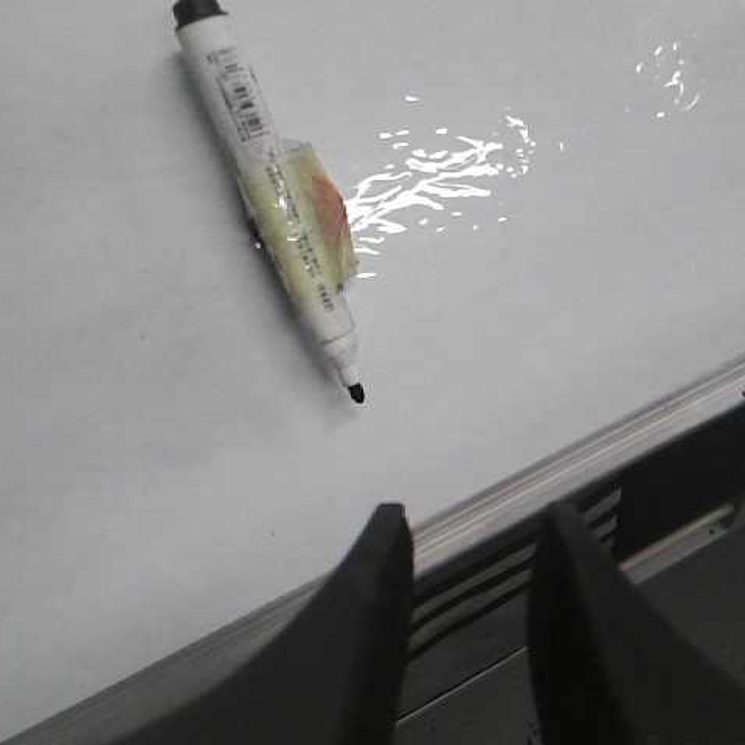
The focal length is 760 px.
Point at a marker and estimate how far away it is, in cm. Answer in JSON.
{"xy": [295, 208], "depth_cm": 23.3}
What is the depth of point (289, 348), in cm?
26.2
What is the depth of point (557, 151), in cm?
28.0
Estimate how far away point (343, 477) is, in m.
0.28
